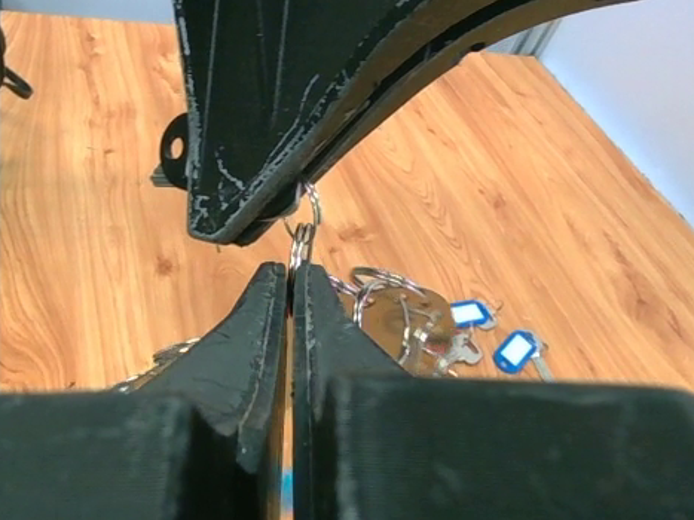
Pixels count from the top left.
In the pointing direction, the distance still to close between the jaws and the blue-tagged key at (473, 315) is 7.1 inches.
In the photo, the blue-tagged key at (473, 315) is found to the right of the gripper.
